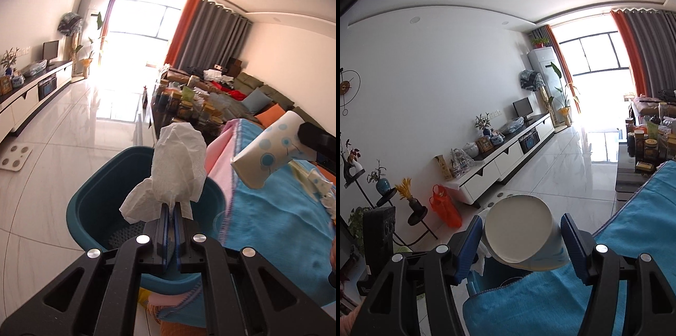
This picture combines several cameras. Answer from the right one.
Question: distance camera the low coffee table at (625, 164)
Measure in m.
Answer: The camera is 0.76 metres from the low coffee table at (625, 164).

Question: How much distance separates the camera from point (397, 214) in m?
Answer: Approximately 1.27 metres.

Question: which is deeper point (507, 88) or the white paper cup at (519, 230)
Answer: It's point (507, 88).

